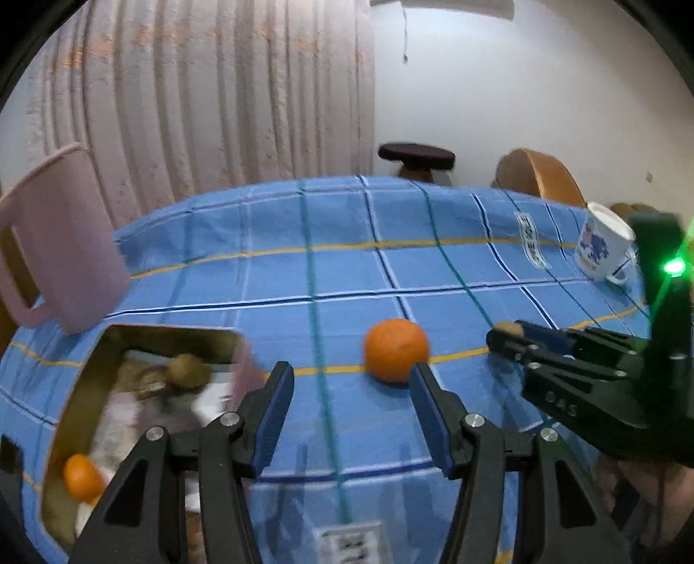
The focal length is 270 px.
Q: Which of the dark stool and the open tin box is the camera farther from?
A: dark stool
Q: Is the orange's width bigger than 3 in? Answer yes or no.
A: No.
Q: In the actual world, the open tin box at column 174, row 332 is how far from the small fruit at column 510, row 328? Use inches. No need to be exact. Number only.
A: 10
